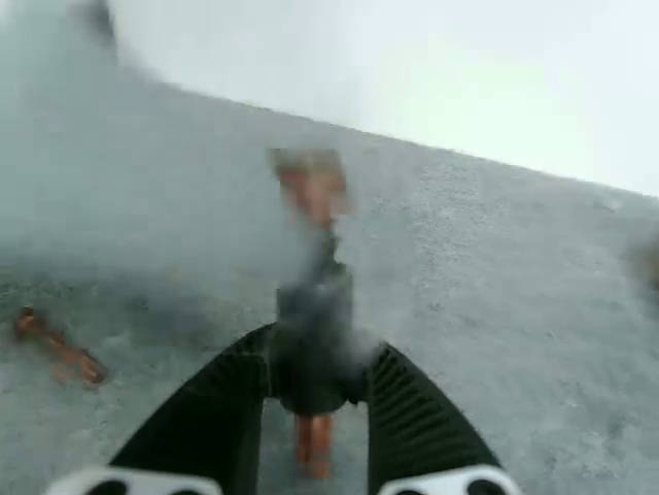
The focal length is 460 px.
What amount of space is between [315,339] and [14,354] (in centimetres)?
25.3

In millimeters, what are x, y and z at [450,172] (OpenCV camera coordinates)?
(106, -73, 452)

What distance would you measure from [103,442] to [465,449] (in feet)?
0.693

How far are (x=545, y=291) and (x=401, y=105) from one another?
0.259m

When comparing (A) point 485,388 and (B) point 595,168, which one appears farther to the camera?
(B) point 595,168

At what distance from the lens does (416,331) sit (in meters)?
0.285

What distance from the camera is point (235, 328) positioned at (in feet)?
0.952

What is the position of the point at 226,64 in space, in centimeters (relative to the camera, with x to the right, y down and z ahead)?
(-14.3, -22.7, 57.8)

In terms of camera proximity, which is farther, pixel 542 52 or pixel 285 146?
pixel 285 146

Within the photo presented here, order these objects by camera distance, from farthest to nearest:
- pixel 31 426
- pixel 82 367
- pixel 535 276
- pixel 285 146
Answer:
1. pixel 285 146
2. pixel 535 276
3. pixel 82 367
4. pixel 31 426

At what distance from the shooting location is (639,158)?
396 mm

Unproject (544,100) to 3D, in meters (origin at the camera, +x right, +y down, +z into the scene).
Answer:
(0.179, -0.130, 0.413)

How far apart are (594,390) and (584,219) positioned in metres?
0.178

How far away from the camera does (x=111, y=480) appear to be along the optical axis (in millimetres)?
70

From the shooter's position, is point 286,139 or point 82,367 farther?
point 286,139

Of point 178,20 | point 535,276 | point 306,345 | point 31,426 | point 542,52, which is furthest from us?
point 178,20

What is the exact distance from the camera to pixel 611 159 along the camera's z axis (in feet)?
1.340

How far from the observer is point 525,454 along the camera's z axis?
219 mm

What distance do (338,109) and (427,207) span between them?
192 mm

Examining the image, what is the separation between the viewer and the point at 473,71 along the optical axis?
0.432 metres

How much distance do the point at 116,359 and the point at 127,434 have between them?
0.177 ft

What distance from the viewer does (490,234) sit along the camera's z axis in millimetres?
366

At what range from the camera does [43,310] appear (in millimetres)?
307
